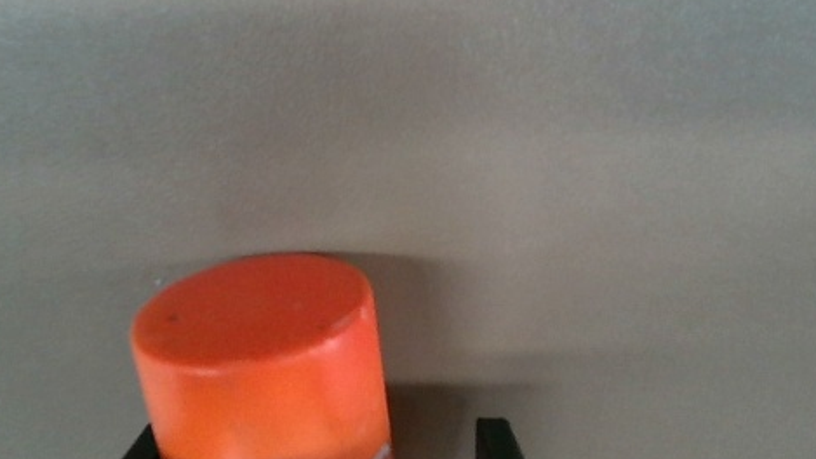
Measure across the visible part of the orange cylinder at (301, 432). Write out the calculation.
Physical size ~ 4.0 cm
Endpoints: (161, 450), (387, 422)
Size in pixels = sqrt((387 - 161)**2 + (450 - 422)**2) = 228 px
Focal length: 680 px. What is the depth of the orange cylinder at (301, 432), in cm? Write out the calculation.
Depth = focal length * physical size / size in pixels = 680 * 4.0 / 228 = 11.9 cm
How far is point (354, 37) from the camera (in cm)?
13.3
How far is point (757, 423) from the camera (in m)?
0.156
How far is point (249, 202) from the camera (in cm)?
14.5
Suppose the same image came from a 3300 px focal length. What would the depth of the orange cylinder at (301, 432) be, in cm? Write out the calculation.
Depth = focal length * physical size / size in pixels = 3300 * 4.0 / 228 = 57.9 cm
